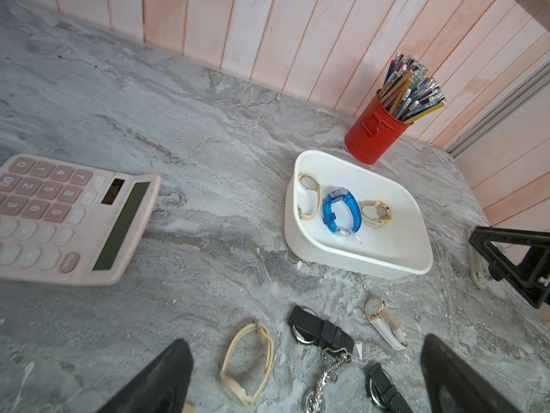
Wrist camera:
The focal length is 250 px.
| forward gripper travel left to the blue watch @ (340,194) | 30 cm |
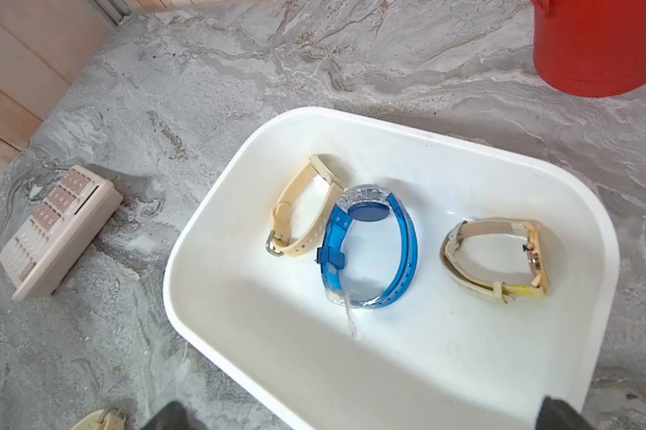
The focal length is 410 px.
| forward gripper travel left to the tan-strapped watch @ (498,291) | 13 cm |
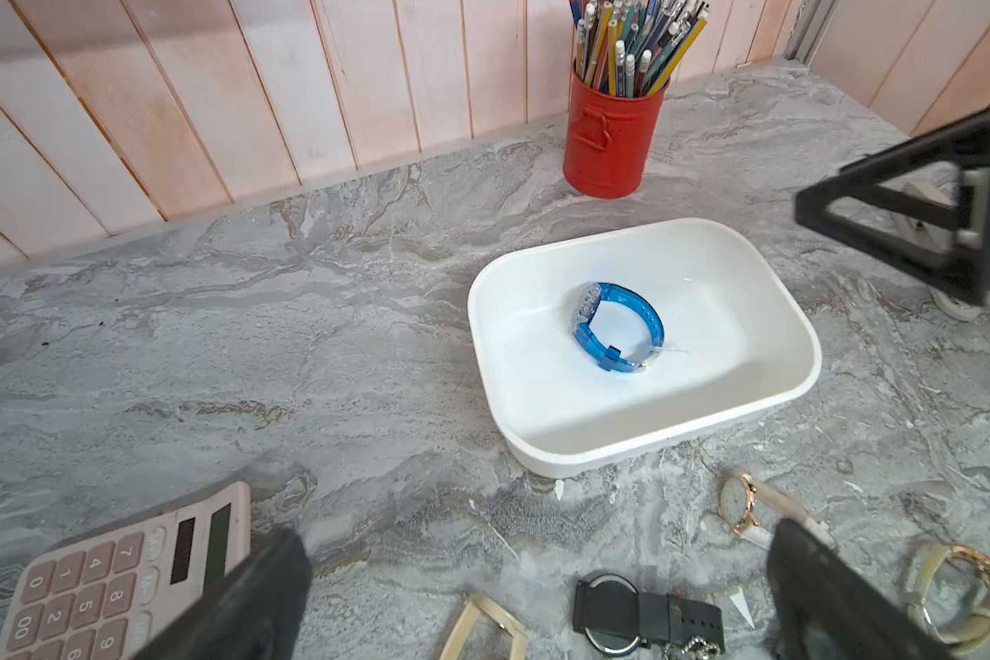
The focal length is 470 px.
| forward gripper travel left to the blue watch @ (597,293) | 28 cm |
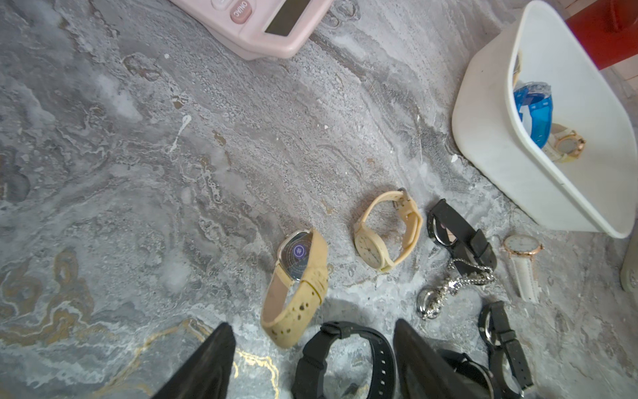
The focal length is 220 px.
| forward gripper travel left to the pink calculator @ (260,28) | 13 cm |
